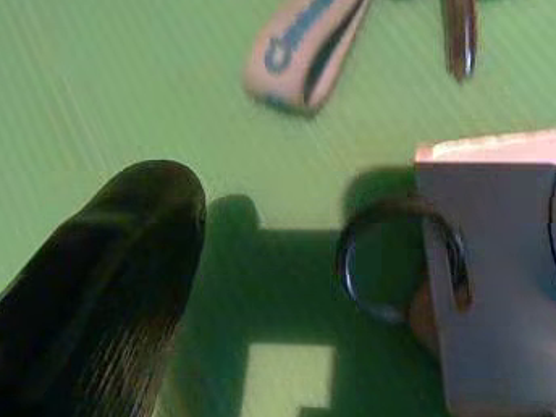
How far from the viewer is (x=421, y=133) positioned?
13.0cm

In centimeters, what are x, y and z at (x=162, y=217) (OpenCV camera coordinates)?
(-1.5, 0.1, 8.9)

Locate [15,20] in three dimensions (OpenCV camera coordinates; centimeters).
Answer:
(-6.6, -4.8, 17.1)

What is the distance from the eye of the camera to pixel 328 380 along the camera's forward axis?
4.91 inches

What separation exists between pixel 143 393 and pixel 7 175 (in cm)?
9.1

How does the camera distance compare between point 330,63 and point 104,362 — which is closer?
point 104,362

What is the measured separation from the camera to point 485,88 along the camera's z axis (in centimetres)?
12.9

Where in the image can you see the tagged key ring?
(388, 264)

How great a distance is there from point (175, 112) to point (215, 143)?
0.042 feet

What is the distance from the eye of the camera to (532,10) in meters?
0.13

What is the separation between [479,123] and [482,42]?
1.8cm

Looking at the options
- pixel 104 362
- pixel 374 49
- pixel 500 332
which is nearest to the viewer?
pixel 104 362

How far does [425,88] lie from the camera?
133mm

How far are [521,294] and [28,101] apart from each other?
0.12 m

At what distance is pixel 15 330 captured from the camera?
0.223ft

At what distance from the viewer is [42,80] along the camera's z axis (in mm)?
163

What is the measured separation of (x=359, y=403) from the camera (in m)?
0.12

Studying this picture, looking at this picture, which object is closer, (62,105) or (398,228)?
(398,228)
